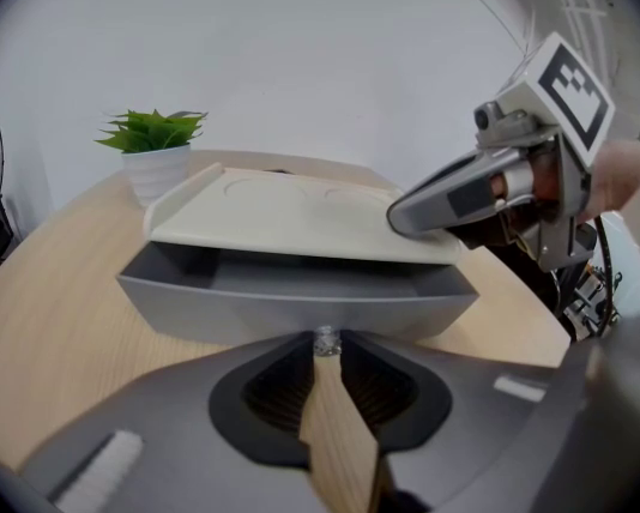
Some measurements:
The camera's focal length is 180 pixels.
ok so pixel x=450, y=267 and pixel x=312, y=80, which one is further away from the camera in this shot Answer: Pixel x=312, y=80.
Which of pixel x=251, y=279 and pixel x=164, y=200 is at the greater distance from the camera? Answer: Pixel x=251, y=279.
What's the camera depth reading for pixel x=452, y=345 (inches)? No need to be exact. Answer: 6 in.
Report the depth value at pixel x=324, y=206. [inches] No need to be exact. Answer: 6 in.
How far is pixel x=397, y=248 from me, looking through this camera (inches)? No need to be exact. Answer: 5 in.
